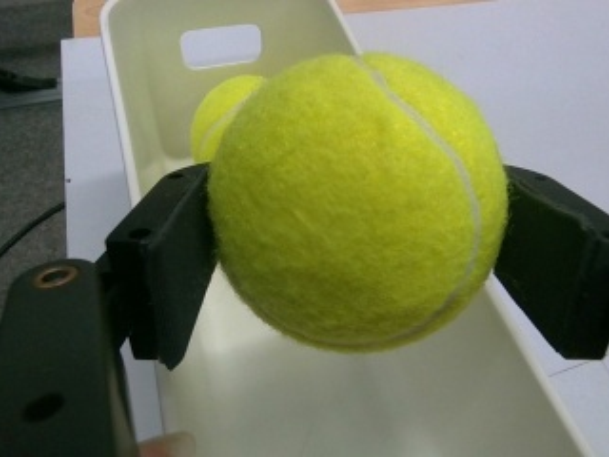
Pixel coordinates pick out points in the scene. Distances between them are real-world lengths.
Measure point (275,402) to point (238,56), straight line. Approximately 23.4 centimeters
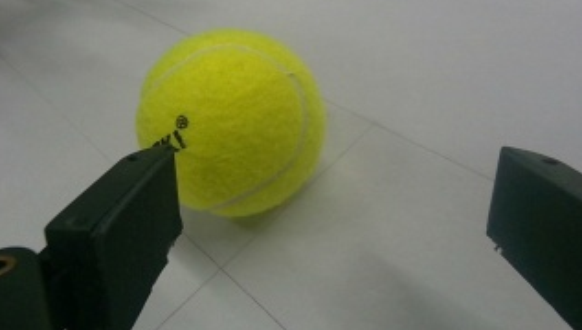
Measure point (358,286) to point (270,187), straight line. Approximately 4.5 centimeters
